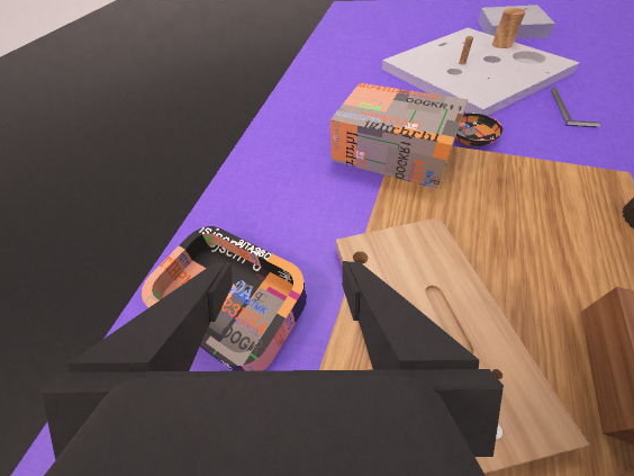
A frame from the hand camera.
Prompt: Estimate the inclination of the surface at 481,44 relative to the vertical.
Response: about 90°

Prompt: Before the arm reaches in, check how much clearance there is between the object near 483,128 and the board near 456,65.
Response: about 9 mm

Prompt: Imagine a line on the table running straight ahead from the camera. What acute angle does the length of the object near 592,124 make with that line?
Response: about 18°

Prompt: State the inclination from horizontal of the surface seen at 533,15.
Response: about 0°

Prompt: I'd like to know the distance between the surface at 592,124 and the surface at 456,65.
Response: about 187 mm

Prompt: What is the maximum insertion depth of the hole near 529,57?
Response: about 11 mm

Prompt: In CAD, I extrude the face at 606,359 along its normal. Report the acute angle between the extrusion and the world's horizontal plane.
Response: about 0°

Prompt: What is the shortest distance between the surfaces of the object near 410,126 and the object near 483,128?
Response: about 5 mm

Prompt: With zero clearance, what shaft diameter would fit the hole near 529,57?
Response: about 43 mm

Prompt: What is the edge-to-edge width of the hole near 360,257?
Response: about 13 mm

